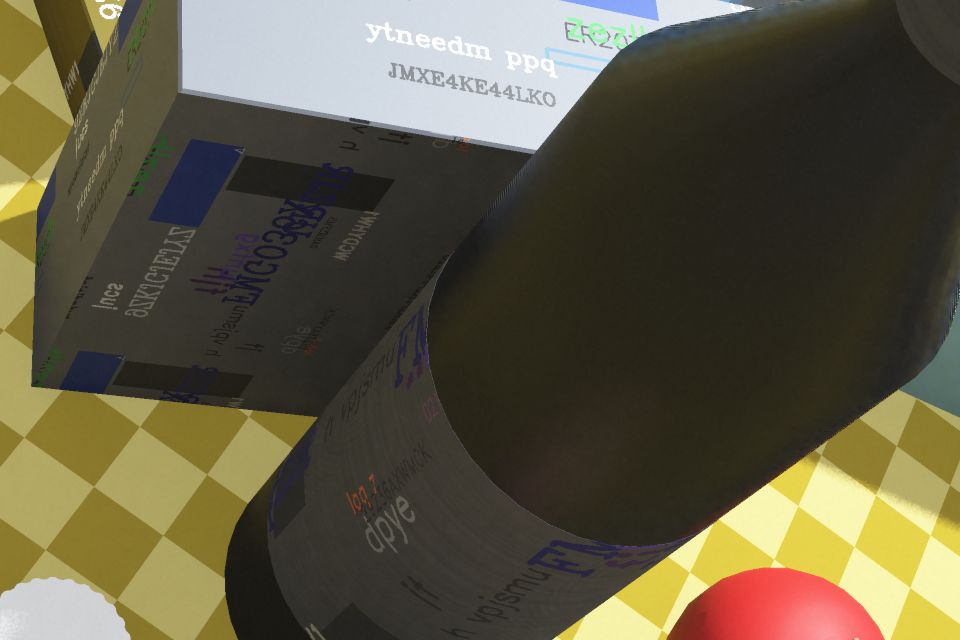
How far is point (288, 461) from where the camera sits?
51.0cm

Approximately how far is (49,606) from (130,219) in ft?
0.36

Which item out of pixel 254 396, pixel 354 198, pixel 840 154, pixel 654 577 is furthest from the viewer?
pixel 654 577

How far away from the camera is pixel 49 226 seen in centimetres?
54.7

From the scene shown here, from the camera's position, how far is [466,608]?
45.2 cm

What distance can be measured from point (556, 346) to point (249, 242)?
0.13 meters

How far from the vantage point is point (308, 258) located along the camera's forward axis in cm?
48.9

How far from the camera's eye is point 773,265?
1.105 ft

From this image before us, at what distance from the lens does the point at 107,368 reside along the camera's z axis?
536 mm

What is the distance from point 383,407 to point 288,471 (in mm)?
74

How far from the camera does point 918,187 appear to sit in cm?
32.9

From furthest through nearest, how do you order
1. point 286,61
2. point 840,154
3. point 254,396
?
point 254,396
point 286,61
point 840,154

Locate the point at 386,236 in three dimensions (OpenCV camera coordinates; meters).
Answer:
(-0.024, -0.022, 0.482)

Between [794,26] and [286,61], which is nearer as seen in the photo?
[794,26]

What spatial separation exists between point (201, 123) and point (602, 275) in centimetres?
12.3

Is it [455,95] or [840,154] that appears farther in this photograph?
[455,95]

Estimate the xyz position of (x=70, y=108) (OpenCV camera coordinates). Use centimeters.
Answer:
(-13.0, -6.7, 59.2)

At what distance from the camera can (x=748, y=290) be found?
33.9 centimetres

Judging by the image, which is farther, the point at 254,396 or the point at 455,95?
the point at 254,396

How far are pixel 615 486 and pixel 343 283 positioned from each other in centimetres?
13.8

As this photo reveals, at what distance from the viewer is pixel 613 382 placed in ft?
1.20

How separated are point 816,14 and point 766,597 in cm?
25.0

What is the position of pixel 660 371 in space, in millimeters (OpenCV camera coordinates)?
(34, 10, 355)
